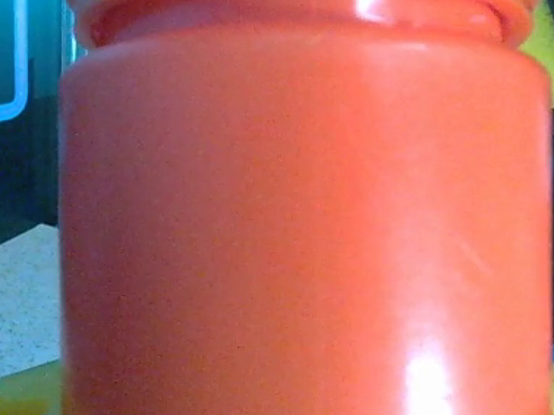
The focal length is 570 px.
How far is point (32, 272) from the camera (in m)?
0.584
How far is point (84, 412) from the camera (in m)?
0.053
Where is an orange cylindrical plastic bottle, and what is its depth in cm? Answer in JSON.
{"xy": [305, 214], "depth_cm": 4.6}
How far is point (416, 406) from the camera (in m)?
0.048
